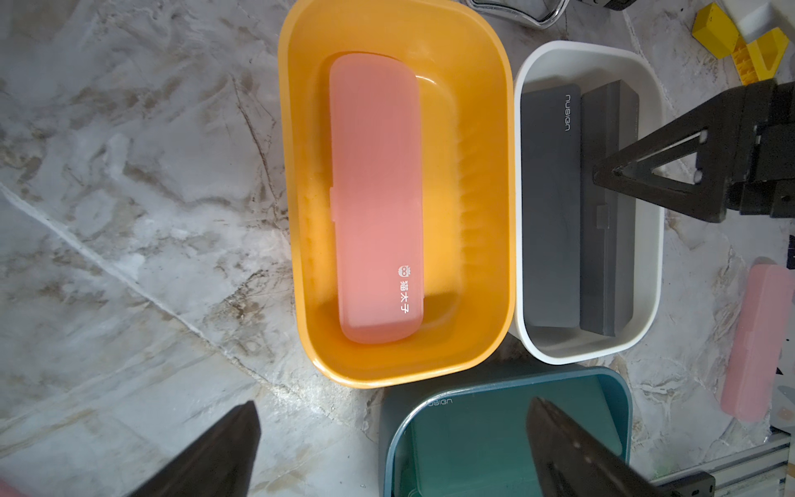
Which horizontal direction, as seen in the wrist camera image, should the yellow tub at (292, 172) be moved so it's aligned with the gripper?
right
Does the straight-line distance between the gripper's fingertips and the smooth pink oblong pencil case at (374, 202) exceed 10 inches?
nope
Approaching the yellow tub at (292, 172): gripper up or down in frame?
up
